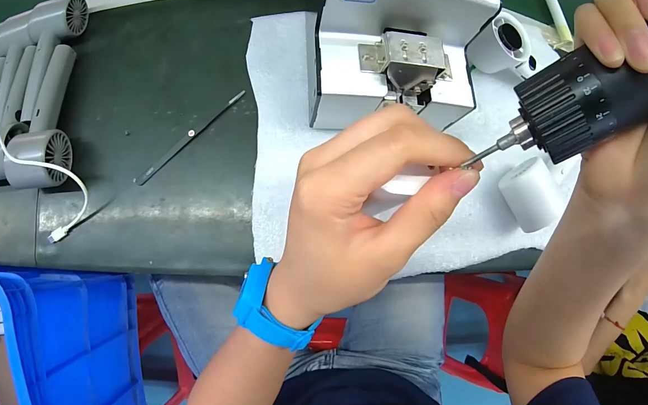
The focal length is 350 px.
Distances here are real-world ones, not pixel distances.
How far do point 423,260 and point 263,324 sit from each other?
0.581 ft

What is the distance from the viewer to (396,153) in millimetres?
126

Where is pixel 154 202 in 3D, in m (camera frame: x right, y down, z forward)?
(-0.155, -0.003, 0.289)

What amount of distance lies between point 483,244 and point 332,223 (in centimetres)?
24.1

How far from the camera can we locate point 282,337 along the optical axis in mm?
182

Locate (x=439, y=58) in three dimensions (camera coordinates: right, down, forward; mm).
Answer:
(84, -105, 224)

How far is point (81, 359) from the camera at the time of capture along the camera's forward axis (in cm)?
34.2

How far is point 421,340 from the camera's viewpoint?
0.460m

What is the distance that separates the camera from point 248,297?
18.1 centimetres

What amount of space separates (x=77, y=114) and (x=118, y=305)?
0.339m

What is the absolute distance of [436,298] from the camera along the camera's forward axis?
1.615ft

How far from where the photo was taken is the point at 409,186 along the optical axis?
0.476 feet

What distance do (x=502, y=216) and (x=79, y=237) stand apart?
1.401ft

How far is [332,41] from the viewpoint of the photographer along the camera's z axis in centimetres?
23.9

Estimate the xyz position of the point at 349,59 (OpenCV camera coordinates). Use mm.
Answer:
(20, -107, 240)

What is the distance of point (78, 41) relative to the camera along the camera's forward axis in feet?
0.971
